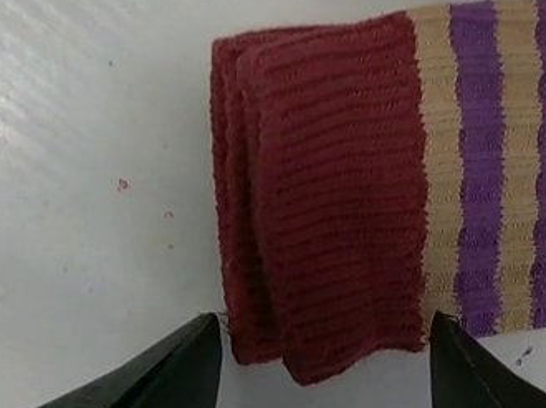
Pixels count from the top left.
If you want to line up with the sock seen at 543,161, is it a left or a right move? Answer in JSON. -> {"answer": "right"}
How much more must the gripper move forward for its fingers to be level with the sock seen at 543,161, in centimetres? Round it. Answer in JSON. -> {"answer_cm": 3}
